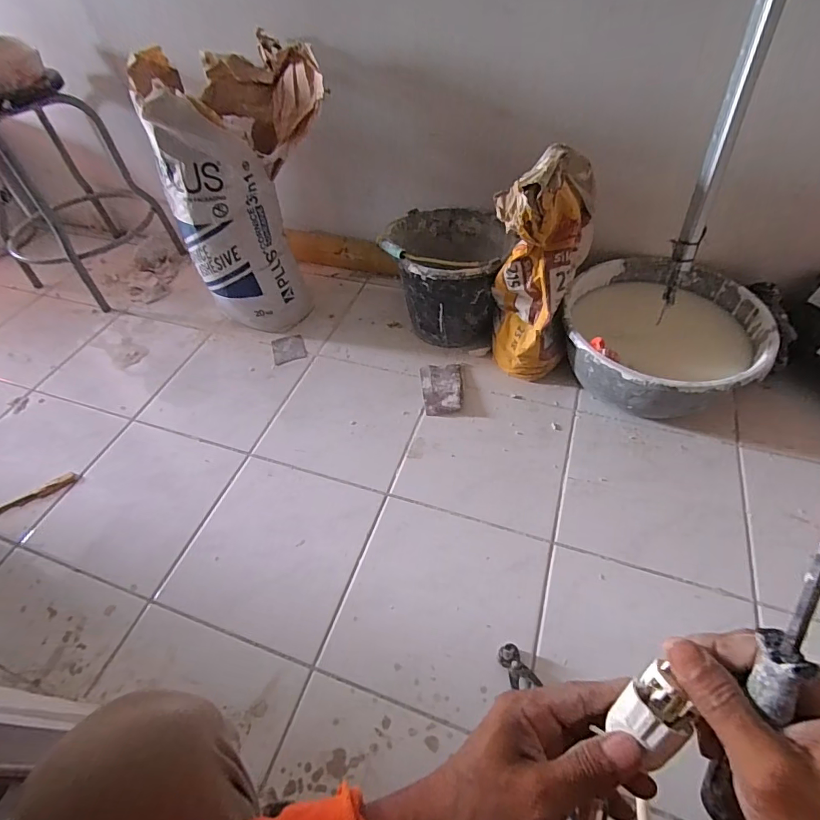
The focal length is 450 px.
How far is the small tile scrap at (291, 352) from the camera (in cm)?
112.1
